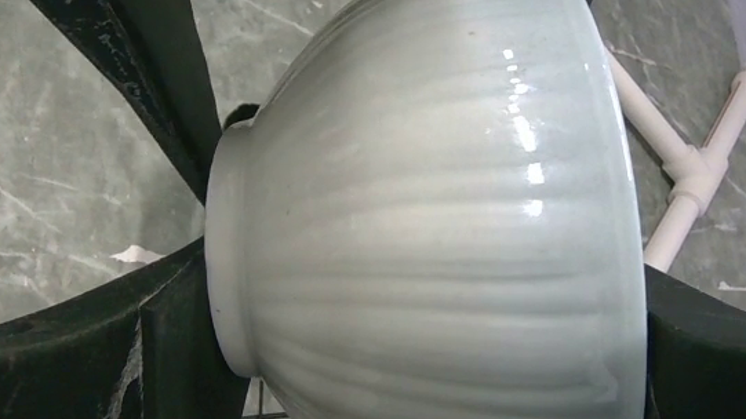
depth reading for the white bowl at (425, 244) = 8 cm
